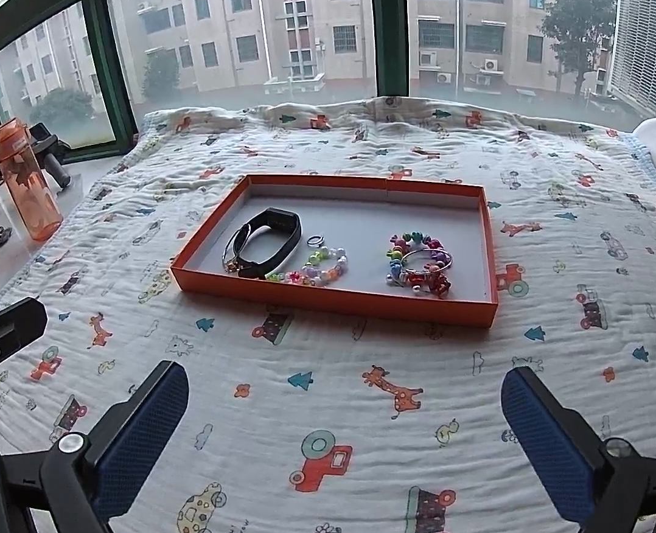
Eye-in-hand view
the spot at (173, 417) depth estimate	9.1 cm
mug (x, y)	Can't see any mug
